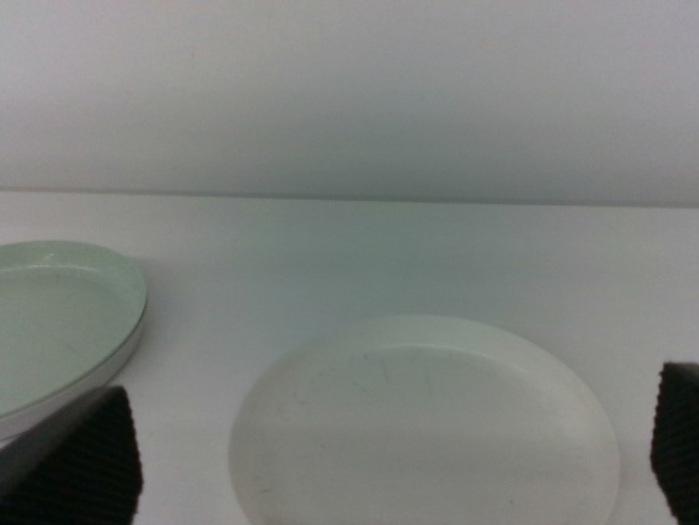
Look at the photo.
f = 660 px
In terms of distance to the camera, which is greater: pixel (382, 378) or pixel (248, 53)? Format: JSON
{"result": "pixel (248, 53)"}
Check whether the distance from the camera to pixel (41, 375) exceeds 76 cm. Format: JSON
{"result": false}
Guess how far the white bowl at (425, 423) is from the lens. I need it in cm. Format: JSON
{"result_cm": 34.9}
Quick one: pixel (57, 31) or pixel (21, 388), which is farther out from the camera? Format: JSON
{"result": "pixel (57, 31)"}
